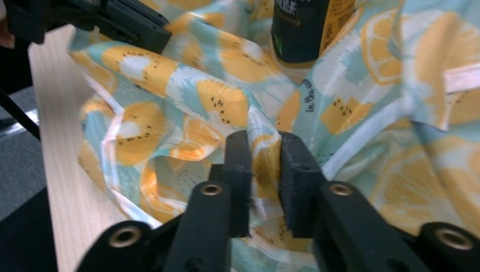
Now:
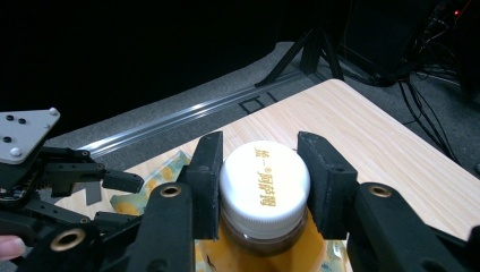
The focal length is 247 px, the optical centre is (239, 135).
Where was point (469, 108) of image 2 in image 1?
out of view
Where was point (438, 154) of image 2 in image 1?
out of view
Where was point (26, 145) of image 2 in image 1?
out of view
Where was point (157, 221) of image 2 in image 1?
on the gripper
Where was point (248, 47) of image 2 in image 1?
out of view
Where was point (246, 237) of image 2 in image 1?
moved
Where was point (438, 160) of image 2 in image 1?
out of view
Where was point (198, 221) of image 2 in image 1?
on the gripper
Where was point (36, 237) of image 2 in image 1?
moved
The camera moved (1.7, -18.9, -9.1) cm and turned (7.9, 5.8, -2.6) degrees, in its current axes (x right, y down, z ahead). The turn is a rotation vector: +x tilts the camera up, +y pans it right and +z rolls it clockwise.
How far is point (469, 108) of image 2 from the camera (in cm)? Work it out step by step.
Same point in image 1: out of view, so can't triangulate
Depth by eye ≈ 137.2 cm
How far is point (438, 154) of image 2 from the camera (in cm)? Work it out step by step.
Same point in image 1: out of view, so can't triangulate
Depth by eye ≈ 42.4 cm
